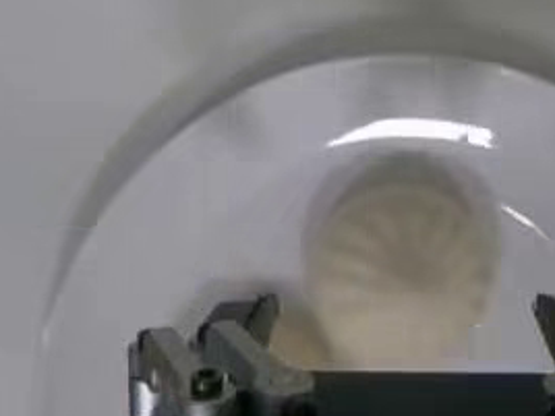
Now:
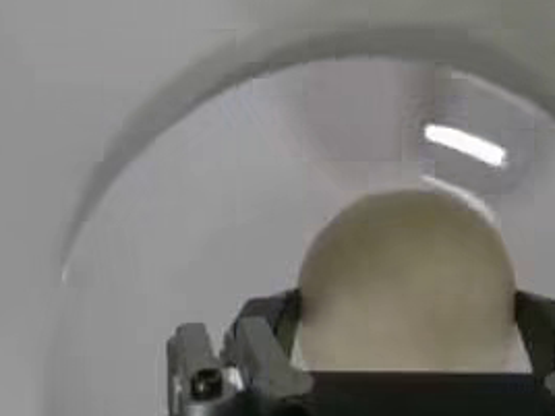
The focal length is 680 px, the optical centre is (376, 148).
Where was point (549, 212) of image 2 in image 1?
out of view
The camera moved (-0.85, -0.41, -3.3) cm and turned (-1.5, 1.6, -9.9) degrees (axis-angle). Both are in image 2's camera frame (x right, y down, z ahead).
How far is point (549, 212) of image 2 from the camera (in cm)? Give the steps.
Same point in image 1: out of view, so can't triangulate
Estimated depth: about 35.2 cm
